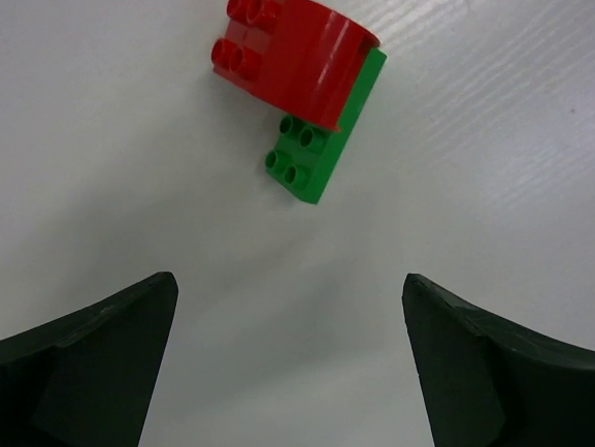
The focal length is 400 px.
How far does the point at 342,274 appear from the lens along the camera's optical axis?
20.7cm

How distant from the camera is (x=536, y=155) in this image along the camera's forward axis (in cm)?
18.6

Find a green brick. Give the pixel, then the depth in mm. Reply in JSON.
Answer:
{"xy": [316, 154], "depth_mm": 161}

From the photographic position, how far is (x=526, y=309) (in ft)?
0.689

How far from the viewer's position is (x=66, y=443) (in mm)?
82

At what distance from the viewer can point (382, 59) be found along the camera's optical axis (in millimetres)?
150

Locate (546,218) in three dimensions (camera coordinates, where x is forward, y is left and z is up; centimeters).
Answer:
(19.5, -12.2, 0.3)

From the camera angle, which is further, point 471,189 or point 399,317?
point 399,317

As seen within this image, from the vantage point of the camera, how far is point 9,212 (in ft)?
0.659

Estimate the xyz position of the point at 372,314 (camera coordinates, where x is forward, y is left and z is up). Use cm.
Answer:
(21.3, -4.0, -4.9)

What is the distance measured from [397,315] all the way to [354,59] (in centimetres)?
13.5

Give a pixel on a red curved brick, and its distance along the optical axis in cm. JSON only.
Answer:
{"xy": [294, 63], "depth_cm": 12.6}

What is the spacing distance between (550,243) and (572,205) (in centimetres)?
2.1

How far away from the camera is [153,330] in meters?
0.128

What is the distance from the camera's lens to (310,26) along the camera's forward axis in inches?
4.81

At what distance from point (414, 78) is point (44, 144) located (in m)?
0.172

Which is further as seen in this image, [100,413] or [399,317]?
[399,317]

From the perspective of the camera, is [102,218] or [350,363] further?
[350,363]

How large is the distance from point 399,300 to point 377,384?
0.055 meters
